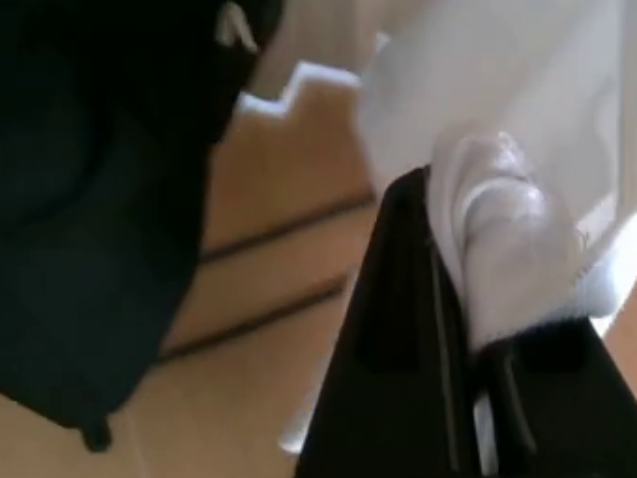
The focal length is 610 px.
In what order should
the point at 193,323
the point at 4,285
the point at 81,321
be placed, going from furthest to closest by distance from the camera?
the point at 193,323
the point at 81,321
the point at 4,285

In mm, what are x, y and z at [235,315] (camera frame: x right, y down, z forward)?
(-160, 150, 1245)

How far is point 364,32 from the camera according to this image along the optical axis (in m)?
1.227

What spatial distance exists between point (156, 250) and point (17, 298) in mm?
140

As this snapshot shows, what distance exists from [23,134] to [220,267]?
96.1cm

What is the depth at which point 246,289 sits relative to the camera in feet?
4.131

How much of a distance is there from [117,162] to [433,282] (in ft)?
1.020

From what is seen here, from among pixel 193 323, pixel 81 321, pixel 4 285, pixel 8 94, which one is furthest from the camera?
pixel 193 323

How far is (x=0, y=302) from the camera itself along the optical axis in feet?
1.330

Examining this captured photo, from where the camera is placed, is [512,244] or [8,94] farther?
[8,94]

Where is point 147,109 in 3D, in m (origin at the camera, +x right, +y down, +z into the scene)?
(-0.099, -0.076, 0.373)

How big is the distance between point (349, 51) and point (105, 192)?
0.975 m

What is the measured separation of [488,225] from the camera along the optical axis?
0.085 m

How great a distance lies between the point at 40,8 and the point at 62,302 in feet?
0.728

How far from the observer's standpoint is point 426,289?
0.085 meters

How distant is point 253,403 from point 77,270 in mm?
798

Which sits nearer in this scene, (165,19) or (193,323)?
(165,19)

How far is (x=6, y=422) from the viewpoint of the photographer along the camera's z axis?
1.187m

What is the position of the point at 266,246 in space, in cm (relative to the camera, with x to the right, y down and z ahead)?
(-10.1, 1.4, 128.3)

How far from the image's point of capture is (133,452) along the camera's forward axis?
3.857 feet

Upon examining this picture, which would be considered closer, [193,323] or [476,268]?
[476,268]

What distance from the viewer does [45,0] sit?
0.300 metres

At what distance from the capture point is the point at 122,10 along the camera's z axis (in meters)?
0.321
